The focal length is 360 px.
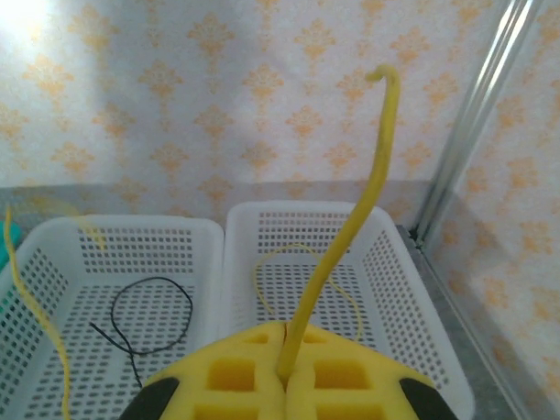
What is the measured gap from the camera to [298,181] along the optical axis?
2.104 ft

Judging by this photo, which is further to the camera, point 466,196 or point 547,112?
point 466,196

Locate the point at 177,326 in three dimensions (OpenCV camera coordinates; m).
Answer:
(-0.146, 0.164, 0.513)

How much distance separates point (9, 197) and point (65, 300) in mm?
197

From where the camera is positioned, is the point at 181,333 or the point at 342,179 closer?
the point at 181,333

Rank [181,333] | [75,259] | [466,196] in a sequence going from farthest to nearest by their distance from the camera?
[466,196]
[75,259]
[181,333]

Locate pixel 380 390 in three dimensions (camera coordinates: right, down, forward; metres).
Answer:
(0.017, 0.031, 0.061)

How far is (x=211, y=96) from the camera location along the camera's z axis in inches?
20.51

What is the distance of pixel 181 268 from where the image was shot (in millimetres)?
570

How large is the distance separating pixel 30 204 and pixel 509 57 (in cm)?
77.7

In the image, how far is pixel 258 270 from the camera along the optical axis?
603 millimetres

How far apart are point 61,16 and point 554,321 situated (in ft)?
2.44

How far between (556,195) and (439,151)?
216mm

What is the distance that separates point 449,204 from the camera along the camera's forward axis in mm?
676

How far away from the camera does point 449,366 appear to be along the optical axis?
39.5 cm

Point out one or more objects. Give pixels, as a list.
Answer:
- yellow cable [344,235]

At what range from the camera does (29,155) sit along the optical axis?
1.755 feet

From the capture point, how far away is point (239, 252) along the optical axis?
537 mm
